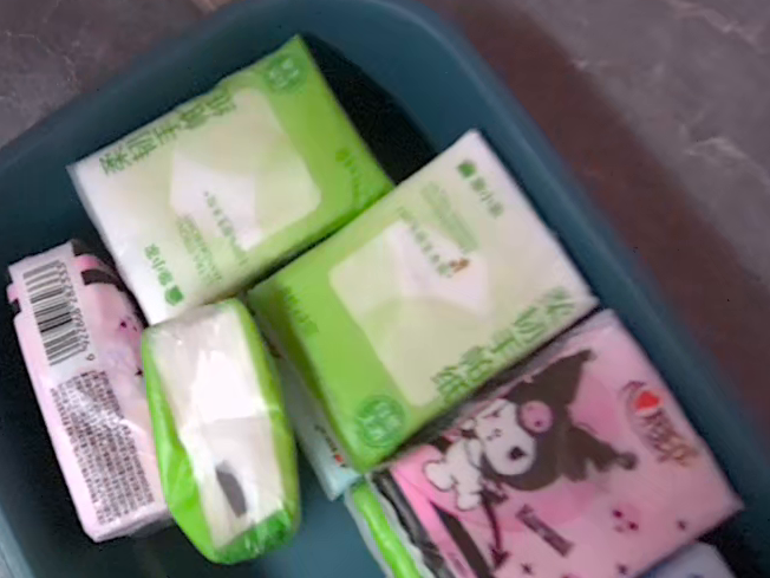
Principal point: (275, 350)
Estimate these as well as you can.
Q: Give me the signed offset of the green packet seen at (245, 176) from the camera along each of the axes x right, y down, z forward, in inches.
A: -0.3, -1.6, 8.3
